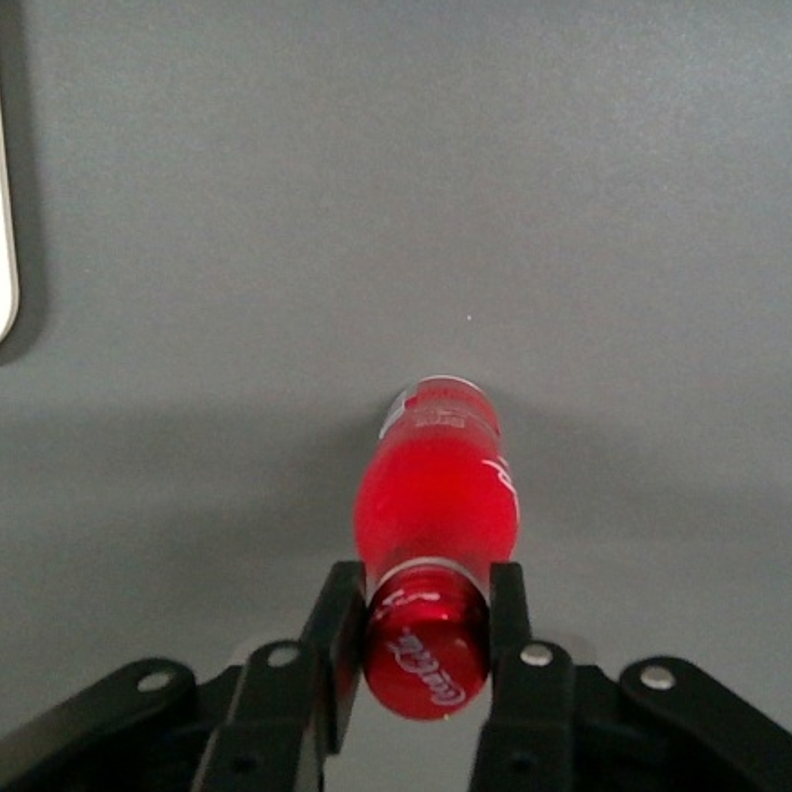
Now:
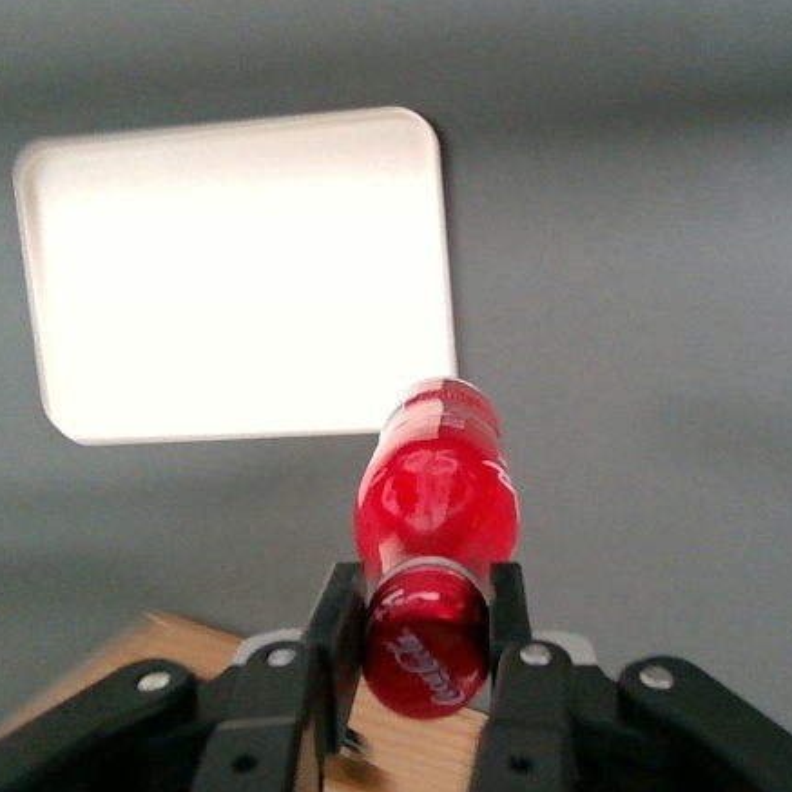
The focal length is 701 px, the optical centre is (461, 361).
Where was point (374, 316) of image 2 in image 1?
out of view
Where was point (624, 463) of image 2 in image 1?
[326, 434]
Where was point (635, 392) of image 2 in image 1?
[350, 303]
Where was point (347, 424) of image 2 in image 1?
out of view
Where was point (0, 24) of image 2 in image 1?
out of view
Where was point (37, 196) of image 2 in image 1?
out of view
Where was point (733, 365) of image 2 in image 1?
[529, 265]
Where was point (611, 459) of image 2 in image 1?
[303, 426]
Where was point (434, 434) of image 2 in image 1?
moved
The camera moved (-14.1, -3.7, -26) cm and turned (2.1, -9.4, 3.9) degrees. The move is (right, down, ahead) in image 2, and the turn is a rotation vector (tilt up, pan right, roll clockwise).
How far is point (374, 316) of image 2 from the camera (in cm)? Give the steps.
Same point in image 1: out of view, so can't triangulate
Depth: about 58.7 cm
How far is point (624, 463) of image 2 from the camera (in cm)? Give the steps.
Same point in image 1: (326, 434)
Lens distortion: small
Corrected for the turn = (326, 434) rotated by (-2.1, 9.4, -3.9) degrees = (448, 464)
Parallax in x = 448 - 624 = -176 px
Pixels from centre = 448 - 461 = -13 px
Depth = (focal length * move right - pixels from centre * move ahead) / parallax = (701 * (-14.1) - (-13) * (-26)) / (-176) = (-9884.1 - 338) / (-176) = -10222.1 / (-176) = 58.1 cm
